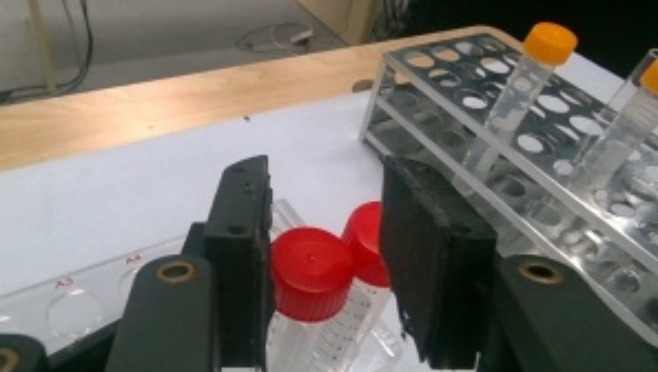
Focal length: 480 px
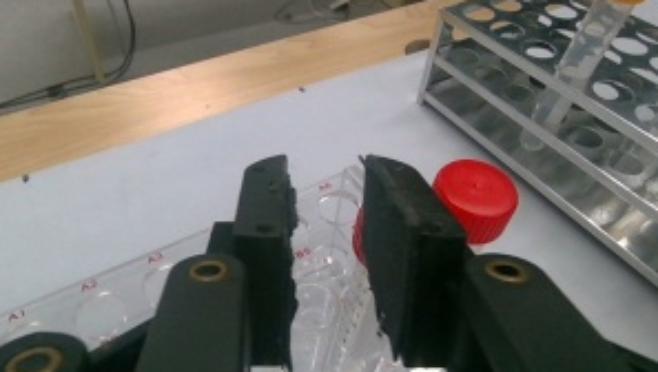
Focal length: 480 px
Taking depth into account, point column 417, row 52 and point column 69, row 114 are 0.304 m apart.
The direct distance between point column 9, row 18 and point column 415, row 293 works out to 2.202 m.
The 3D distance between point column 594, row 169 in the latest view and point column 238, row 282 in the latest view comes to 0.246 m.
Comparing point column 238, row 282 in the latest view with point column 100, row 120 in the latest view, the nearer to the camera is point column 238, row 282 in the latest view.
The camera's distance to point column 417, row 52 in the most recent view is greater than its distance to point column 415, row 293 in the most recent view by 0.367 m.
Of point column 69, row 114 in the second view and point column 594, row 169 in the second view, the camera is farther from point column 69, row 114 in the second view.
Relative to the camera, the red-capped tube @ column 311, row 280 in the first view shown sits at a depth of 0.096 m.
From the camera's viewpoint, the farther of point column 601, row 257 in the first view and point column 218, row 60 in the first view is point column 218, row 60 in the first view.
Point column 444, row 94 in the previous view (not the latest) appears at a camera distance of 0.293 m.
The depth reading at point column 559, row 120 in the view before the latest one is 0.289 m.
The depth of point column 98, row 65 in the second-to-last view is 1.601 m.
